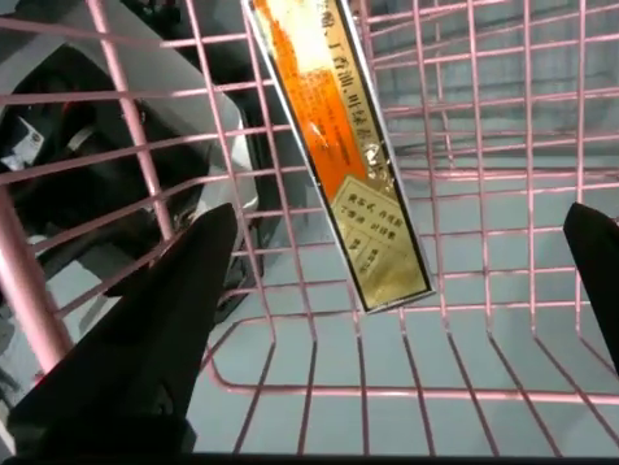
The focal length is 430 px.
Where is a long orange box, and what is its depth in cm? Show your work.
Pixel: (340, 143)
Endpoints: (307, 158), (384, 133)
Size in the image = √((384 − 307)² + (158 − 133)²) = 81 px
Physical size ≈ 3.2 cm
Distance from the camera = focal length × physical size ÷ size in the image = 430 × 3.2 ÷ 81 = 17.0 cm
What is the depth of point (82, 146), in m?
0.672
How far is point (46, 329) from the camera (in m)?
0.127
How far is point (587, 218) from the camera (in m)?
0.122
